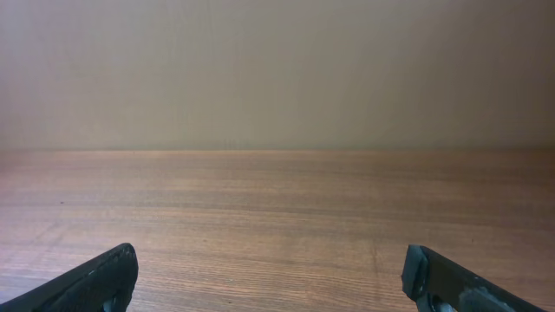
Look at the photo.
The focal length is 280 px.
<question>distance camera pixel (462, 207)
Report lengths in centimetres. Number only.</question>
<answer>40.4</answer>
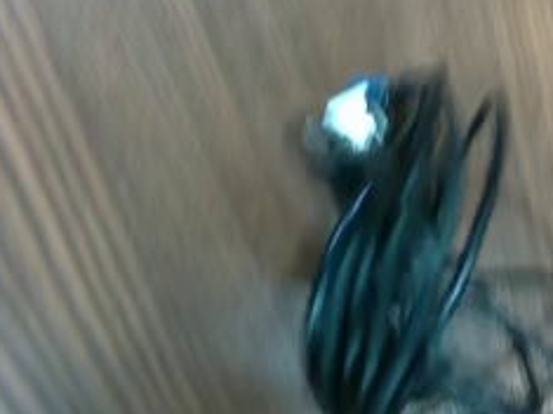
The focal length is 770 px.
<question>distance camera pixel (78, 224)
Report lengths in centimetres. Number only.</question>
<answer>22.5</answer>
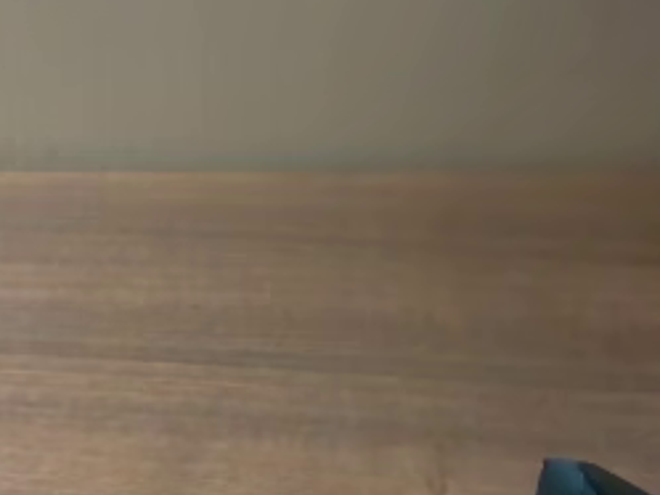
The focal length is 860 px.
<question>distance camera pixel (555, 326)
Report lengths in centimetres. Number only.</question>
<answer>47.0</answer>
